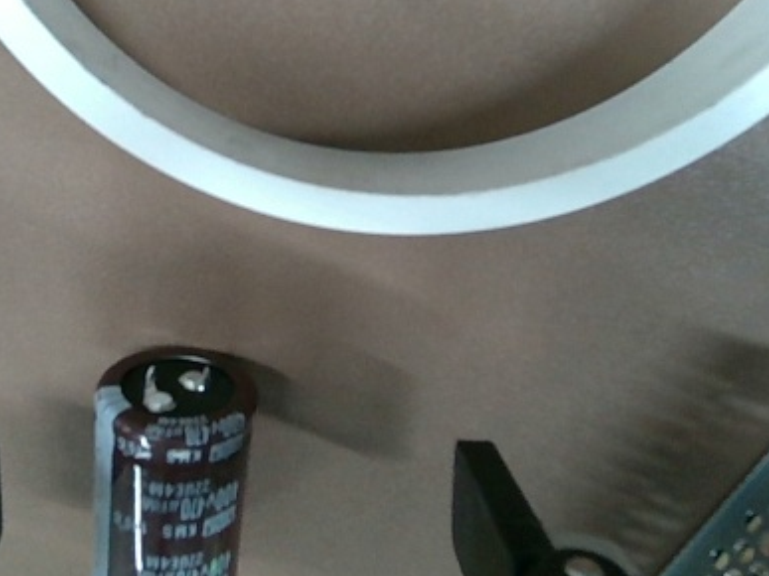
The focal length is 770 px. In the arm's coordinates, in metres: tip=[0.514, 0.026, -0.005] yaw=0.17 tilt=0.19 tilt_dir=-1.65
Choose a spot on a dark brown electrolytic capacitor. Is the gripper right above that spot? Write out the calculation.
Dark brown electrolytic capacitor: pixel (171, 487)
Going straight down, the gripper lands at: (226, 482)
Error right in the image ≈ -0.006 m
Error up in the image ≈ 0.016 m
Image right, in the arm's axes = (cos(yaw), sin(yaw)) = (cos(0.17), sin(0.17)) = (0.986, 0.169)
Image up, in the arm's axes = (-sin(yaw), cos(yaw)) = (-0.169, 0.986)
Move = error right × image right + error up × image up = -0.006 × (0.986, 0.169) + 0.016 × (-0.169, 0.986) = (-0.009, 0.015) m
Goal = tip + move = (0.514, 0.026) + (-0.009, 0.015) = (0.505, 0.041) m
Length of the move = √((-0.009)² + 0.015²) = 0.017 m
Lined up (within 0.02 m)? 0.017 < 0.02, so yes
